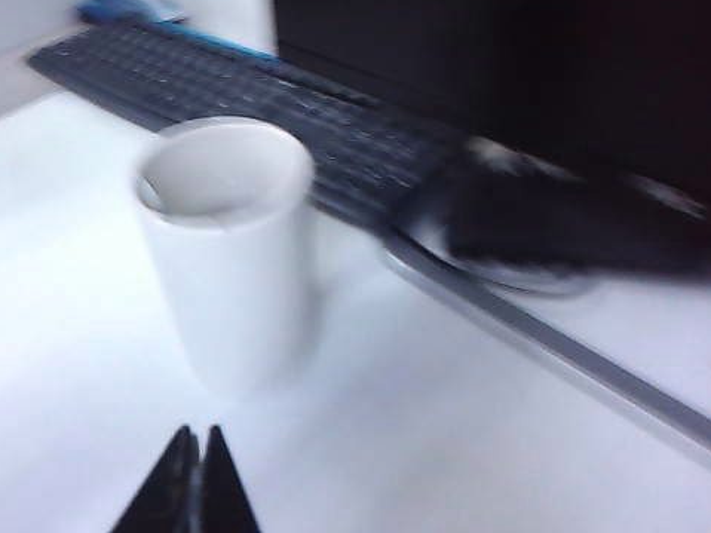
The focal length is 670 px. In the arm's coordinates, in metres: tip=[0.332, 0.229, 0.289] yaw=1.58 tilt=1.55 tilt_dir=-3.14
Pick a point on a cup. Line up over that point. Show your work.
Cup: at (233, 251)
Where the gripper would land: below the image
Gap right in the image ≈ -0.014 m
Gap up in the image ≈ 0.159 m
Image right, in the arm's axes = (cos(yaw), sin(yaw)) = (cos(1.58), sin(1.58)) = (-0.009, 1.000)
Image up, in the arm's axes = (-sin(yaw), cos(yaw)) = (-1.000, -0.009)
Move = gap right × image right + gap up × image up = -0.014 × (-0.009, 1.000) + 0.159 × (-1.000, -0.009) = (-0.159, -0.015) m
Target = tip + move = (0.332, 0.229) + (-0.159, -0.015) = (0.173, 0.214) m
Length of the move = √((-0.159)² + (-0.015)²) = 0.160 m
Lined up to begin with (within 0.02 m)? 0.160 ≥ 0.02, so no
